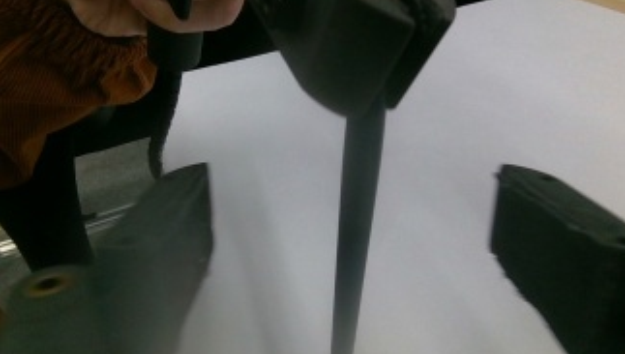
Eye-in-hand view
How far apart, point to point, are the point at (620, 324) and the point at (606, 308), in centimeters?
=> 0.4
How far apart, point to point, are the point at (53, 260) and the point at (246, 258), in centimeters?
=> 30.3
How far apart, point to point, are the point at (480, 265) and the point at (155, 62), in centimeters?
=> 19.7
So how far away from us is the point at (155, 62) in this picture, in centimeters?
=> 18.7
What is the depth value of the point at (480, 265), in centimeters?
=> 23.2
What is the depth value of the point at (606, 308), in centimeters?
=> 6.7
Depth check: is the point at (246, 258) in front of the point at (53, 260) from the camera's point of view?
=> yes
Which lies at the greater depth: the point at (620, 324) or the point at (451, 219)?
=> point at (451, 219)
